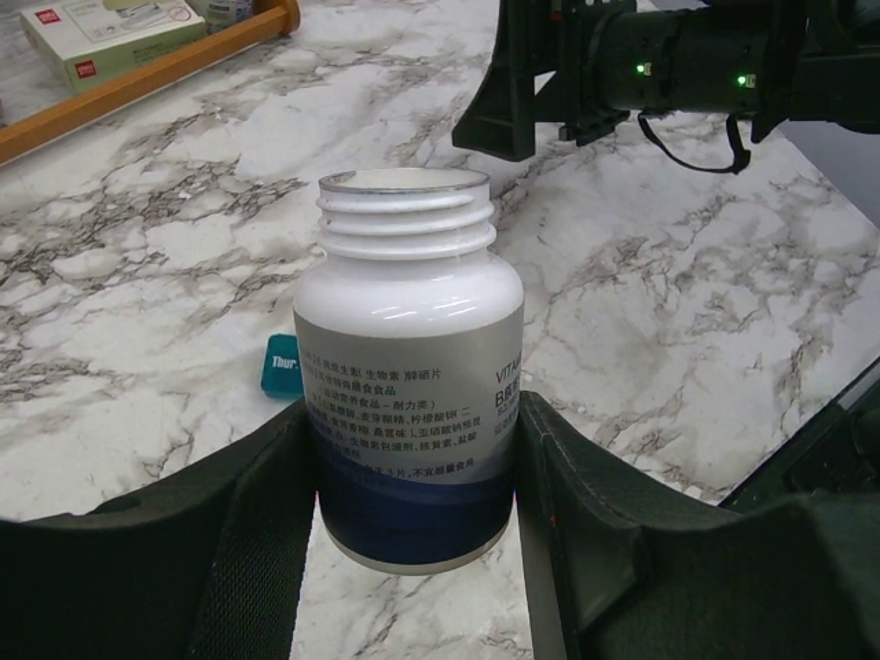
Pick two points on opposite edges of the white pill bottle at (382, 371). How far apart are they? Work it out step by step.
Actual size ≈ 4.6 cm
Opposite edges: (303, 371), (519, 371)
Size in the image = 519 − 303 = 216 px
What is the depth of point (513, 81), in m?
0.334
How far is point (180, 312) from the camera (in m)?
0.358
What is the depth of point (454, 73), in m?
0.536
